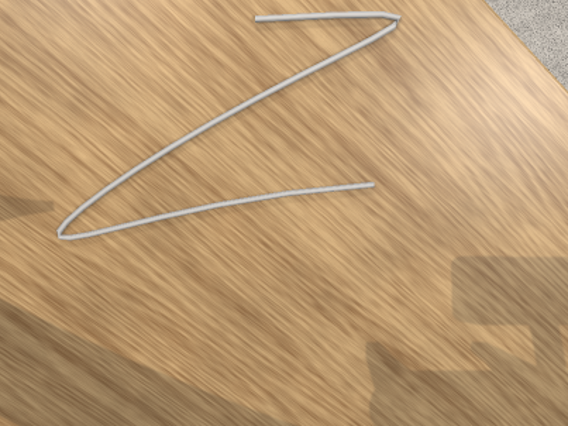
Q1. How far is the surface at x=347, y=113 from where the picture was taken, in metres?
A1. 0.346 meters

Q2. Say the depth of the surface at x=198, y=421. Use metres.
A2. 0.394 meters

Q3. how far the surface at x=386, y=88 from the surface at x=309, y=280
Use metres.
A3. 0.137 meters

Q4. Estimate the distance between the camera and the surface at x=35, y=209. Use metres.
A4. 0.350 meters

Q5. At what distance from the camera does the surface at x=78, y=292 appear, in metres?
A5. 0.365 meters

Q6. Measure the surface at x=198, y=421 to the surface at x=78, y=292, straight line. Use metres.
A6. 0.132 meters

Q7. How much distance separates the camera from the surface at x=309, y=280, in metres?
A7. 0.371 meters

